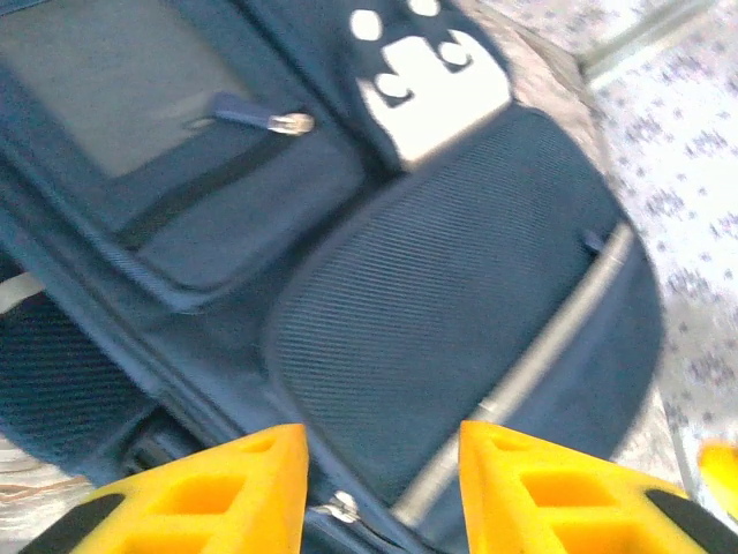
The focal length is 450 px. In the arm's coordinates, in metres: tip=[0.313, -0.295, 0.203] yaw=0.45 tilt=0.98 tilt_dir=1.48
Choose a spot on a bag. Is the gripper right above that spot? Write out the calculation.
Bag: at (283, 212)
Going straight down, the gripper lands at: (199, 445)
Offset right in the image ≈ 0.013 m
Offset up in the image ≈ 0.095 m
Image right, in the arm's axes = (cos(yaw), sin(yaw)) = (cos(0.45), sin(0.45)) = (0.900, 0.435)
Image up, in the arm's axes = (-sin(yaw), cos(yaw)) = (-0.435, 0.900)
Move = offset right * image right + offset up * image up = 0.013 * (0.900, 0.435) + 0.095 * (-0.435, 0.900) = (-0.030, 0.091) m
Goal = tip + move = (0.313, -0.295) + (-0.030, 0.091) = (0.283, -0.204) m
Length of the move = sqrt((-0.030)^2 + 0.091^2) = 0.096 m
Lined up (within 0.02 m)? 0.096 >= 0.02, so no
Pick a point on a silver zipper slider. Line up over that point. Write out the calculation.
Silver zipper slider: at (341, 507)
Going straight down, the gripper lands at: (199, 445)
Offset right in the image ≈ 0.045 m
Offset up in the image ≈ -0.023 m
Image right, in the arm's axes = (cos(yaw), sin(yaw)) = (cos(0.45), sin(0.45)) = (0.900, 0.435)
Image up, in the arm's axes = (-sin(yaw), cos(yaw)) = (-0.435, 0.900)
Move = offset right * image right + offset up * image up = 0.045 * (0.900, 0.435) + (-0.023) * (-0.435, 0.900) = (0.051, -0.001) m
Goal = tip + move = (0.313, -0.295) + (0.051, -0.001) = (0.364, -0.296) m
Length of the move = sqrt(0.051^2 + (-0.001)^2) = 0.051 m
Lined up to begin with (within 0.02 m)? 0.051 >= 0.02, so no
